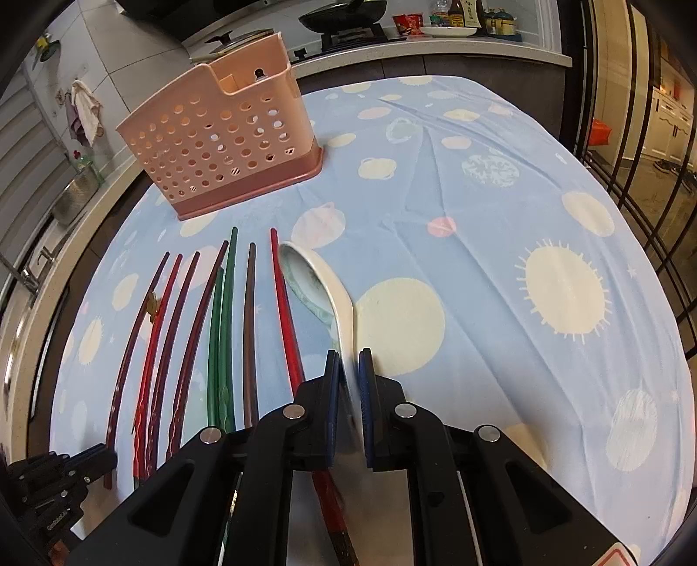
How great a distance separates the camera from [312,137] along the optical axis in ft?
0.755

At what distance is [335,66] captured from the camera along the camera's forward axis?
21.33 inches

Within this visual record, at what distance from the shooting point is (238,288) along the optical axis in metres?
0.180

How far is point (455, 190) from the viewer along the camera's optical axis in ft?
0.600

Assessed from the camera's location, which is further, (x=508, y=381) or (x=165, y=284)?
(x=165, y=284)

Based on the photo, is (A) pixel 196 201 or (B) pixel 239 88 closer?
(B) pixel 239 88

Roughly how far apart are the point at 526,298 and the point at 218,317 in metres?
0.192

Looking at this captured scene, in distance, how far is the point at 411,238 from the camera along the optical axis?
0.166 m

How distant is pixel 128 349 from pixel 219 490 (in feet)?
0.694

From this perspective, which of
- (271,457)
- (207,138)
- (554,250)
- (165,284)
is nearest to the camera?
(271,457)

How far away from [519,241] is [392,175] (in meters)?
0.117

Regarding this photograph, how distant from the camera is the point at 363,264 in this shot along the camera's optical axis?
16.4 centimetres

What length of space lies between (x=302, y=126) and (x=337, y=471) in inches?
9.93

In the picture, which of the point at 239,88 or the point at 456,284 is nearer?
the point at 456,284

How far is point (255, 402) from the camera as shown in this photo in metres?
0.130

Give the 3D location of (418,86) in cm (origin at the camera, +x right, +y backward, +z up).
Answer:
(11.4, -34.3, 34.4)

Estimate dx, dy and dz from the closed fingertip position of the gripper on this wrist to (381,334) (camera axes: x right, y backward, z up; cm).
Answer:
(1.5, -0.7, 1.5)

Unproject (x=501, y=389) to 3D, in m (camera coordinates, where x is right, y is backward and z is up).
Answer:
(0.070, -0.105, -0.045)

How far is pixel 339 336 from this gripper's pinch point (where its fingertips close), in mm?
17

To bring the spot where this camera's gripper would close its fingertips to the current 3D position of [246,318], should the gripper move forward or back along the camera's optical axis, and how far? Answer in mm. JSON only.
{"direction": "forward", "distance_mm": 32}

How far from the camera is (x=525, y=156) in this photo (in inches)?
7.56

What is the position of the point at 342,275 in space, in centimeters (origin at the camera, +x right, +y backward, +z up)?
(-0.5, -16.3, 1.1)

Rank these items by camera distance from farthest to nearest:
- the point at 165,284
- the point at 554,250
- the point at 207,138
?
the point at 165,284 > the point at 207,138 > the point at 554,250

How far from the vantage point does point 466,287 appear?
0.139 meters

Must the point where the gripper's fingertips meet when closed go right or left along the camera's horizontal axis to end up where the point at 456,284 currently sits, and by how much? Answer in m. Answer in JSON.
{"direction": "right", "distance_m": 0.058}

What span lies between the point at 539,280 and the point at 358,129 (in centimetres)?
25.9

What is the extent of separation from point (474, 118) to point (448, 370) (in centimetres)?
29.9
